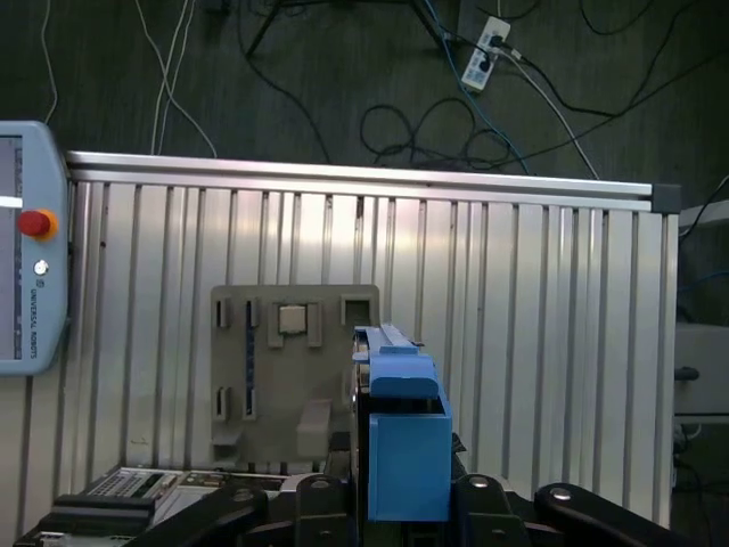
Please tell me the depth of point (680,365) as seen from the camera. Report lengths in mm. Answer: 1038 mm.
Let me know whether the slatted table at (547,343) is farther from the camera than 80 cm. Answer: No.
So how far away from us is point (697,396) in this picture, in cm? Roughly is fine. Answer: 104 cm.
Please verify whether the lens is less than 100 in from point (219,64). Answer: Yes.
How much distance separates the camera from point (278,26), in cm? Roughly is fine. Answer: 142 cm.
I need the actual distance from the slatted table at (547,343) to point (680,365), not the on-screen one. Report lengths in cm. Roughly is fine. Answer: 69 cm.
